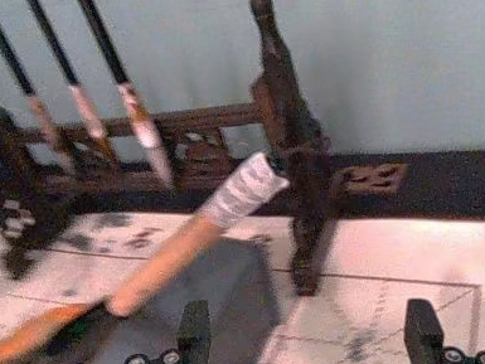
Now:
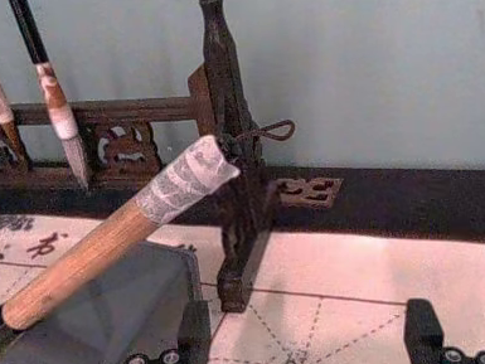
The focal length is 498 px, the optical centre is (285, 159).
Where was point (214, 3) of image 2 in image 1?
[267, 17]
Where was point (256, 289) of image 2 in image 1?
[326, 273]
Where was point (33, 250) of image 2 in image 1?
[131, 243]
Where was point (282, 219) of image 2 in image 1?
[349, 207]
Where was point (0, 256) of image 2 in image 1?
[105, 250]
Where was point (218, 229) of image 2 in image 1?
[291, 219]
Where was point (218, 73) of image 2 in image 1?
[276, 81]
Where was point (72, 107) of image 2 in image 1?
[153, 119]
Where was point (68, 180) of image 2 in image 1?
[155, 183]
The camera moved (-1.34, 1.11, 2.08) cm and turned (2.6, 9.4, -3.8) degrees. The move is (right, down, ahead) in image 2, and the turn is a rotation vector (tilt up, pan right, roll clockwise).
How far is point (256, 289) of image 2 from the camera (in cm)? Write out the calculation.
Same point in image 1: (326, 273)
Lens distortion: small
Without the rotation = (326, 273) rotated by (-2.6, -9.4, 3.8) degrees = (236, 297)
Disparity in x = 236 − 256 = -20 px
Pixels from centre = 236 − 285 = -49 px
Depth = (focal length × move right − pixels from centre × move ahead) / disparity = (498 × (-1.34) − (-49) × 2.08) / (-20) = (-667.32 − (-101.92)) / (-20) = -565.4 / (-20) = 28.3 cm
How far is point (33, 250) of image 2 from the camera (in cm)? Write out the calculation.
Same point in image 1: (131, 243)
Lens distortion: small
Without the rotation = (131, 243) rotated by (-2.6, -9.4, 3.8) degrees = (27, 259)
Disparity in y = 259 − 250 = 9 px, too small to triangulate
Depth ≈ 34.8 cm
